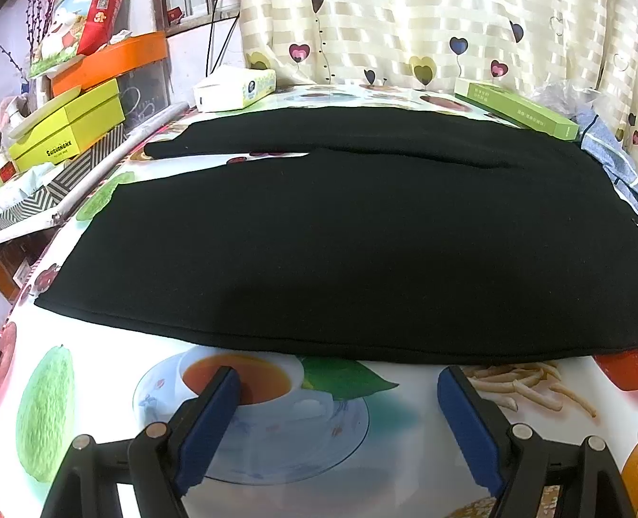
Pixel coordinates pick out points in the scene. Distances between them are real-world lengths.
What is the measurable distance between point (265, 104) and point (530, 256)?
446 millimetres

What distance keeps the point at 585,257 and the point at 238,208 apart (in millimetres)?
261

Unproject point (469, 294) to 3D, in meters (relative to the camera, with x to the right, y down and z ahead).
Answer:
(0.079, 0.017, 0.137)

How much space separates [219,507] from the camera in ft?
0.253

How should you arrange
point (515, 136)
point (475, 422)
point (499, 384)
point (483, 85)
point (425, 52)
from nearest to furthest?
1. point (475, 422)
2. point (499, 384)
3. point (515, 136)
4. point (483, 85)
5. point (425, 52)

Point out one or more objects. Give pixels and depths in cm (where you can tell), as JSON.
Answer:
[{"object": "fruit-print cloth", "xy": [294, 440], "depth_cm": 9.8}, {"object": "curtain", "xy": [437, 22]}]

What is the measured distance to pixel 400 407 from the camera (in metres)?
0.105

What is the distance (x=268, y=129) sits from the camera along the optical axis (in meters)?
0.309

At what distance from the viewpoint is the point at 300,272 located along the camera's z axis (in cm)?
15.5

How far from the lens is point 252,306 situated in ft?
0.465

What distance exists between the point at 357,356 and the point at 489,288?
0.271ft

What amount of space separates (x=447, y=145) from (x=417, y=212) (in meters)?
0.120

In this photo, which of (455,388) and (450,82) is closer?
(455,388)

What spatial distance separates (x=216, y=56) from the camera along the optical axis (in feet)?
1.804

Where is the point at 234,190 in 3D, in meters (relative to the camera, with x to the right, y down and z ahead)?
(-0.067, -0.055, 0.221)

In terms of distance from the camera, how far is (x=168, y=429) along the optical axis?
0.066 metres

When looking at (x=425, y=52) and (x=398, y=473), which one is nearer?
(x=398, y=473)

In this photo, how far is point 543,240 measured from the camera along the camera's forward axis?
164 millimetres
